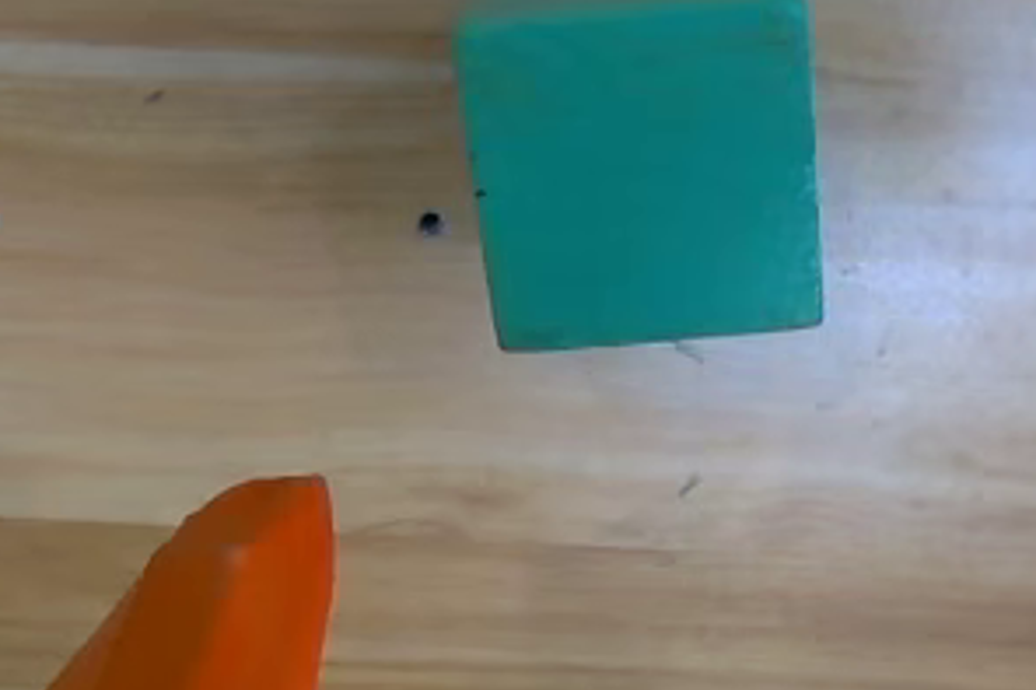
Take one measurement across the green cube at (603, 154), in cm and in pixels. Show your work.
True span ≈ 4.0 cm
Edge pixels: (470, 168), (815, 134)
Apparent span = √((815 - 470)² + (168 - 134)²) = 347 px
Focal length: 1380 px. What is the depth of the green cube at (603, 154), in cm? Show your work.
Depth = focal length · true span / apparent span = 1380 · 4.0 / 347 = 15.9 cm
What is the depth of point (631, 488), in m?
0.225
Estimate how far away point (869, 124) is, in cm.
19.8
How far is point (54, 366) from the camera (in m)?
0.216
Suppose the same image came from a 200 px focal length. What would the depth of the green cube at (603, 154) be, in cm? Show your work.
Depth = focal length · true span / apparent span = 200 · 4.0 / 347 = 2.3 cm
